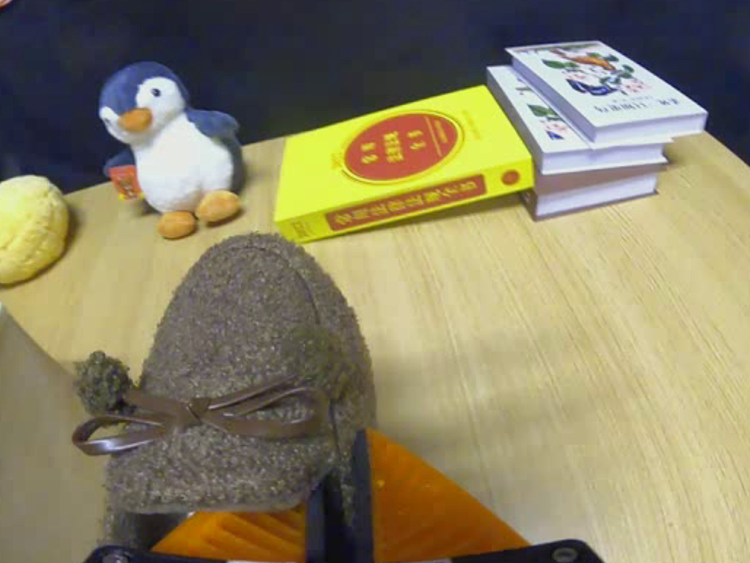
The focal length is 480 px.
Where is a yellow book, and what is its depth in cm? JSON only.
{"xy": [401, 162], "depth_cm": 47.6}
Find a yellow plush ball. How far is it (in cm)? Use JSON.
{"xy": [15, 231], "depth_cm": 49.7}
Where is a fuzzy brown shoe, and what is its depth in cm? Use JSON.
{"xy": [248, 362], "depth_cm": 14.0}
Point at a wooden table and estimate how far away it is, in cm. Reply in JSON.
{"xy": [635, 355], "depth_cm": 31.3}
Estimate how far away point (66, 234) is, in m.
0.60
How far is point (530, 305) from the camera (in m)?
0.38
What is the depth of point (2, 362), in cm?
23.3
